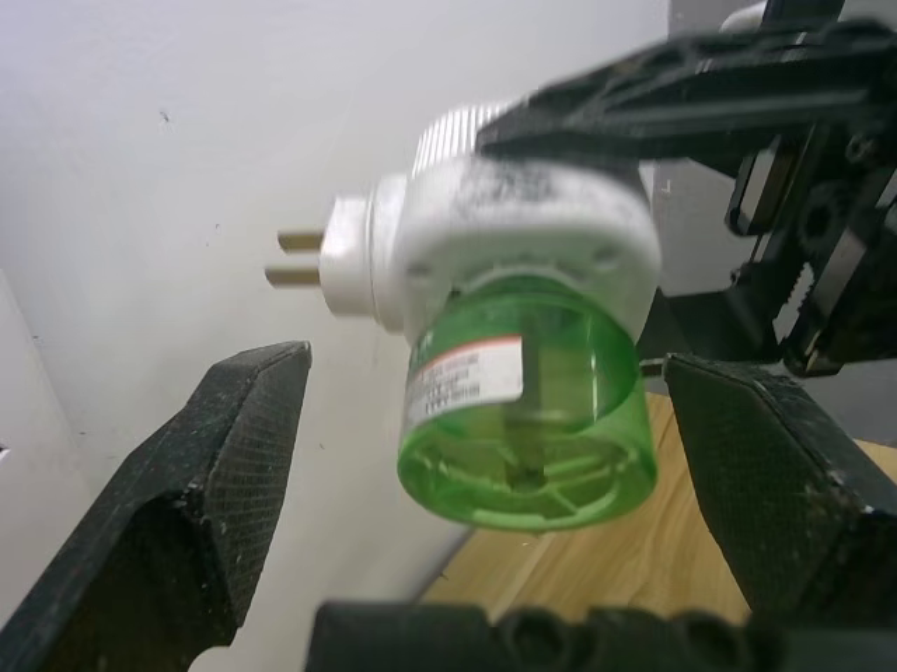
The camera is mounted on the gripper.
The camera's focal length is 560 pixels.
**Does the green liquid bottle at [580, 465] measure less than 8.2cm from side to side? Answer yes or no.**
yes

